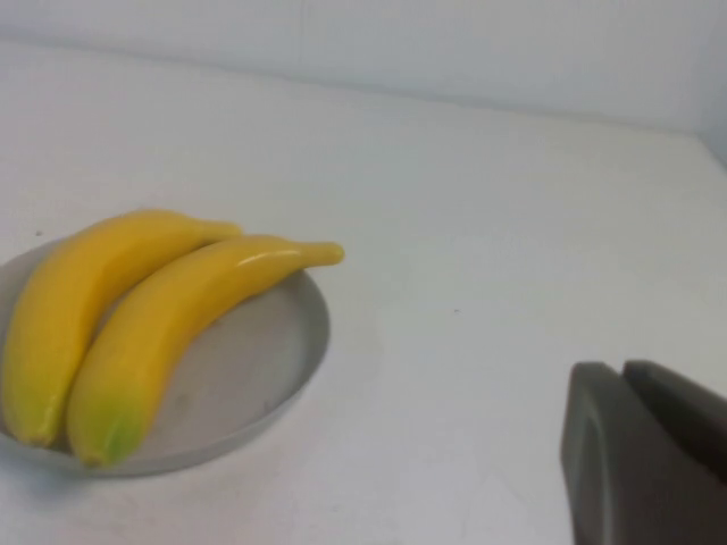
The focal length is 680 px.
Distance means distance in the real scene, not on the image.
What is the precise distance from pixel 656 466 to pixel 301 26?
658 mm

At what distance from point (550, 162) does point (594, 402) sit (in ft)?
1.78

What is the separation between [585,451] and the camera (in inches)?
4.15

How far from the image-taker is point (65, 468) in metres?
0.27

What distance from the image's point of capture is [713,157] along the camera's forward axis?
687mm

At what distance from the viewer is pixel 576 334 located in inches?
16.26

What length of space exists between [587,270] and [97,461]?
344 mm

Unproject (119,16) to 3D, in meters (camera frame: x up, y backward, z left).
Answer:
(0.255, -0.666, 0.226)

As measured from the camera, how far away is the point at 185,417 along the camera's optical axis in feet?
1.03

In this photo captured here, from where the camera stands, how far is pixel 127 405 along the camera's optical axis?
270 millimetres

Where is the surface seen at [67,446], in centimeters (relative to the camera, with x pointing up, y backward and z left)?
(-6.8, -28.0, 11.6)

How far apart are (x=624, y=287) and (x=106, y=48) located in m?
0.53

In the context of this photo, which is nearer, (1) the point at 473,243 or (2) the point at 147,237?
(2) the point at 147,237

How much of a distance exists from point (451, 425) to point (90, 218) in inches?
10.04

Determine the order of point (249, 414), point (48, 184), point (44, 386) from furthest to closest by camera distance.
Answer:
point (48, 184)
point (249, 414)
point (44, 386)

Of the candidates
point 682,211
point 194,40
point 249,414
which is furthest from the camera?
point 194,40

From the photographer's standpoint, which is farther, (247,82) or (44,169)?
(247,82)

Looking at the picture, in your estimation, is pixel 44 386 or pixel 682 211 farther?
pixel 682 211

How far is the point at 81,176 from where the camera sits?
0.46 meters

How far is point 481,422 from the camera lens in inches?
13.41

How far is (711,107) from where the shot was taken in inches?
28.42

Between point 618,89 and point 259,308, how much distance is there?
0.51 metres

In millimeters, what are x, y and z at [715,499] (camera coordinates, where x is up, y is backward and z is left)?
(-23, -74, -39)
